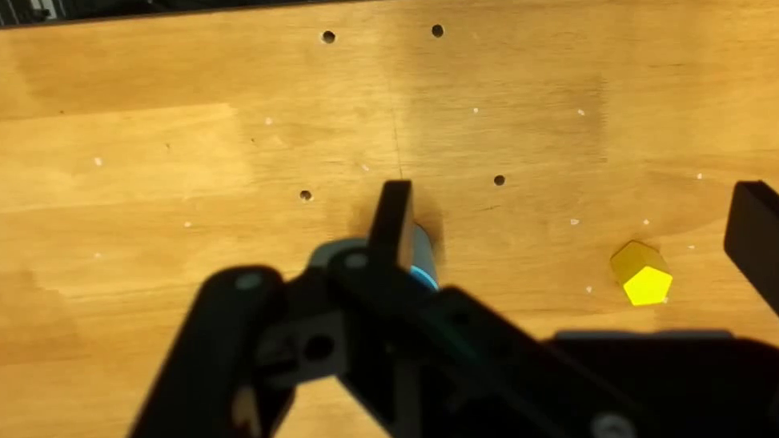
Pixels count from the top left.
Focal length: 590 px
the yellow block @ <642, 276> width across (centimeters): 4.4
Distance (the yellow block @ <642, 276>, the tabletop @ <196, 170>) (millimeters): 382
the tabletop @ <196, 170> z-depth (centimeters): 48.1
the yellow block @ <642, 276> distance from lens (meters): 0.501
